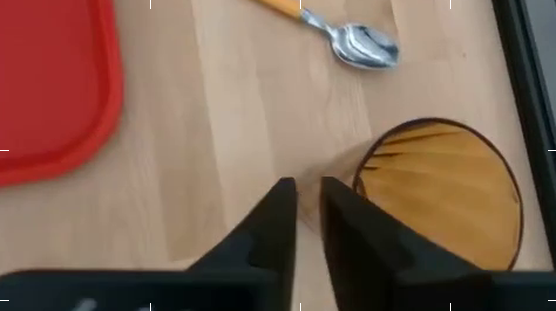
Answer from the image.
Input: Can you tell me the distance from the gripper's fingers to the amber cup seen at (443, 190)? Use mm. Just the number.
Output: 121
